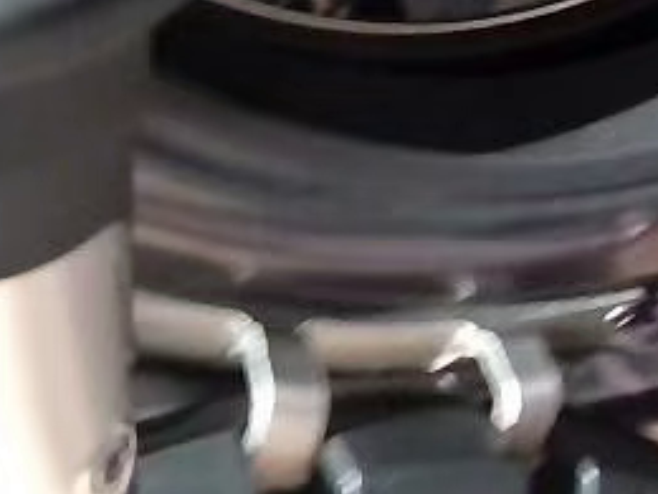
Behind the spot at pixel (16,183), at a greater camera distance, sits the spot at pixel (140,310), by 5.1 cm.
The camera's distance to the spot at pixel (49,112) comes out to 5.6 cm.
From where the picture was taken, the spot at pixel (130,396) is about 8.0 cm away.
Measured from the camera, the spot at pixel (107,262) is 6.9 cm away.
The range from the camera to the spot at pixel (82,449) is 7.6 cm.
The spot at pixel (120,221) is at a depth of 7.0 cm.
